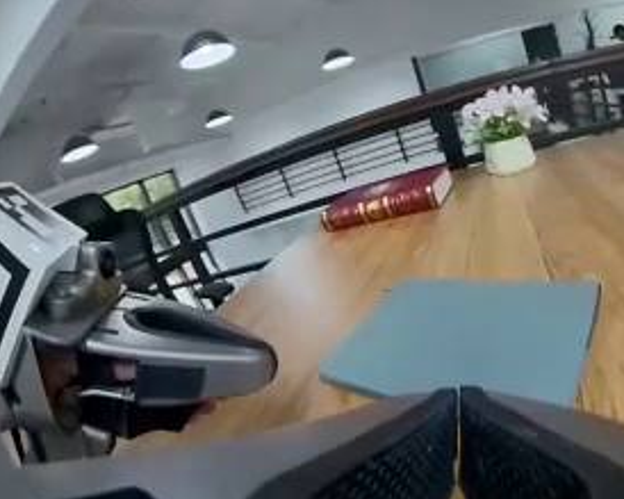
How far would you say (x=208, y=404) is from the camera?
239 mm

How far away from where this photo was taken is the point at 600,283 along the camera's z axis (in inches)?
8.40

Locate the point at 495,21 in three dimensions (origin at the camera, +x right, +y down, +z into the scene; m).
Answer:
(2.634, -3.735, 4.283)

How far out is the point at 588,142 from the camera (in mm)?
627

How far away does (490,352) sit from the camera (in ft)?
0.720

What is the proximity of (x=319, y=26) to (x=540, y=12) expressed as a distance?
11.952 feet

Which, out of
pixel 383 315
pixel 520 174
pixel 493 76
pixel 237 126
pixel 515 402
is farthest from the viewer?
pixel 237 126

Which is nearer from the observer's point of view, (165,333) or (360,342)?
(165,333)

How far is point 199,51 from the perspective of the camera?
10.128 ft

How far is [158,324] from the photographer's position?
0.239 metres

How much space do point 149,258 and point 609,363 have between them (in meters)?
1.501

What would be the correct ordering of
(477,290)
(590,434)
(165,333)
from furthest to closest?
(477,290), (165,333), (590,434)

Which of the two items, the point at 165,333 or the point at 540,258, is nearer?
the point at 165,333

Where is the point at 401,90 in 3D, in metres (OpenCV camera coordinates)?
(1.380, -2.739, 5.435)

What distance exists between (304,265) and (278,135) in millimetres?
5902

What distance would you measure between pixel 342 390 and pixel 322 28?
6024mm

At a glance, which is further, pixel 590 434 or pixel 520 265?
pixel 520 265

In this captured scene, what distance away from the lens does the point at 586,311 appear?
19.5 cm

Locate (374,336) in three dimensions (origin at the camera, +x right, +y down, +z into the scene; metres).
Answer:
(0.054, 0.080, 0.316)

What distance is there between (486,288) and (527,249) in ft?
0.345

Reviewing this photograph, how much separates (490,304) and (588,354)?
99mm

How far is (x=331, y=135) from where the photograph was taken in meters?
1.105

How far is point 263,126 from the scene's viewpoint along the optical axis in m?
6.228
